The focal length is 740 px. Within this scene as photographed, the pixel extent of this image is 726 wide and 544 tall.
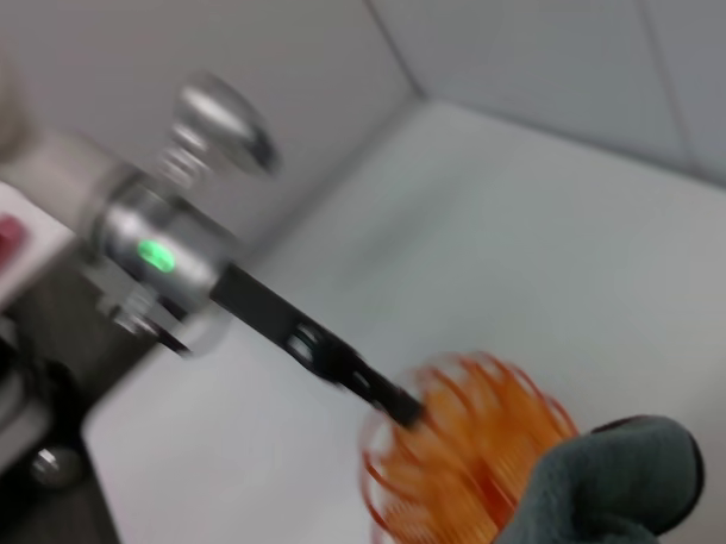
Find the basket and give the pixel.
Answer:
[468,455]

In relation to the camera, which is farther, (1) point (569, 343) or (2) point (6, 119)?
(1) point (569, 343)

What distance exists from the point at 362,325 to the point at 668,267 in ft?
0.90

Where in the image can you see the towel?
(600, 488)

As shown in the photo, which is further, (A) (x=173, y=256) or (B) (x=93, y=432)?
(B) (x=93, y=432)

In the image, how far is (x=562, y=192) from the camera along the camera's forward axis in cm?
68.4

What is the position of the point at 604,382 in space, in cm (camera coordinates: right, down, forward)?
(17.6, 8.1, 54.9)

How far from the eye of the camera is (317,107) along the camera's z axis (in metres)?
0.85

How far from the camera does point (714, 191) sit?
61.0cm

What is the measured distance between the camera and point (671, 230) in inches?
23.69

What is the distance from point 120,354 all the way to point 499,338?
186.8 cm

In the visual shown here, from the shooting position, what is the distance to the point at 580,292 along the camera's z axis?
24.04 inches

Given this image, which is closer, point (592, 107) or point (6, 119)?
point (6, 119)

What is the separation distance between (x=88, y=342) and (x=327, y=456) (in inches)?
75.90

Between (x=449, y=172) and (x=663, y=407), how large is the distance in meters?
0.33

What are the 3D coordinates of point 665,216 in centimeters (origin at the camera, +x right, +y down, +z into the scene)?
(24.6, -4.6, 61.4)

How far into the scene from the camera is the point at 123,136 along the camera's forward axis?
2.481 ft

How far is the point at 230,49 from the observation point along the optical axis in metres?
0.77

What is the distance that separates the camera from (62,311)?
2.51 metres
